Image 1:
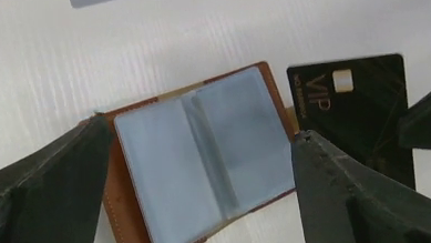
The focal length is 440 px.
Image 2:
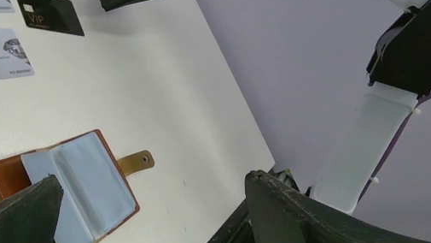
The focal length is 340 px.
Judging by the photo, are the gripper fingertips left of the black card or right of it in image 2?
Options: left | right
right
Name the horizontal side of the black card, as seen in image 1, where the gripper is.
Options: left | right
left
